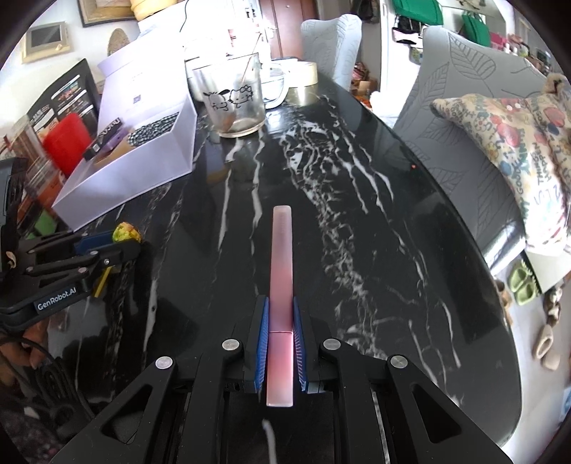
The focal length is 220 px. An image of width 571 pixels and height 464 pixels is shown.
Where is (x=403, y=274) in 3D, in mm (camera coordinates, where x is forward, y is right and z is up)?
(132, 83, -21)

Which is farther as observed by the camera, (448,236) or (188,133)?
(188,133)

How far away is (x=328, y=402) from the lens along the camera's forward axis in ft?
0.313

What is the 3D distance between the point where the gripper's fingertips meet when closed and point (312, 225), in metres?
0.067

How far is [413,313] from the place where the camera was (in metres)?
0.116

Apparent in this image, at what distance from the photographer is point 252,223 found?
175 millimetres

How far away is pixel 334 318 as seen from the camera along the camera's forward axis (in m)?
0.124

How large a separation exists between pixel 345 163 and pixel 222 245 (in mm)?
144

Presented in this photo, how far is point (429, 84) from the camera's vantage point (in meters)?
0.287

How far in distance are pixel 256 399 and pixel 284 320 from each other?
50 millimetres

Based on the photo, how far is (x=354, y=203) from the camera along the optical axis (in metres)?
0.172

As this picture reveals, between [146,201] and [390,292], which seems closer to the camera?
[390,292]

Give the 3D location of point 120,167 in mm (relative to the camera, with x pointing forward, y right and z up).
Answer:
(193, -185, 88)

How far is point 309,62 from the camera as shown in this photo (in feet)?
1.253

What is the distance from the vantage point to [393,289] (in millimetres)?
127

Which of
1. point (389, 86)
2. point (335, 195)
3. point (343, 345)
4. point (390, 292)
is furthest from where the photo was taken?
point (389, 86)

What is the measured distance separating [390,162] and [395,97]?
1913 mm

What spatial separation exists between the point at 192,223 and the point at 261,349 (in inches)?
5.59

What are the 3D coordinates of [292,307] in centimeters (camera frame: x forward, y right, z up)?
(11.6, 0.6, -3.5)

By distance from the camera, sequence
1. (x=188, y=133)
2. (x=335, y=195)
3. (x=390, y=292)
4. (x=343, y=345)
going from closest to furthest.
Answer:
(x=343, y=345) → (x=390, y=292) → (x=335, y=195) → (x=188, y=133)

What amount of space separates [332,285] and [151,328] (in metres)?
0.133

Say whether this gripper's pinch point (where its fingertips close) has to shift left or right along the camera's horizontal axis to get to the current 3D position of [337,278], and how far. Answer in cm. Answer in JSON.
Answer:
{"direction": "right", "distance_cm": 3.5}

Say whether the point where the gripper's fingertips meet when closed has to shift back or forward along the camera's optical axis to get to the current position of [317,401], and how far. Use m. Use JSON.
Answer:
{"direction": "back", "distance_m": 0.033}

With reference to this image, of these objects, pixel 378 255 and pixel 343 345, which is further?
pixel 378 255

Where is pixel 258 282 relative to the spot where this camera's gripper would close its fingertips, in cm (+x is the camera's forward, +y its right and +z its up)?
(1.5, -1.6, 1.1)

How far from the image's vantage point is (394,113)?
147.8 cm

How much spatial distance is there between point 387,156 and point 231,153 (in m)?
0.180
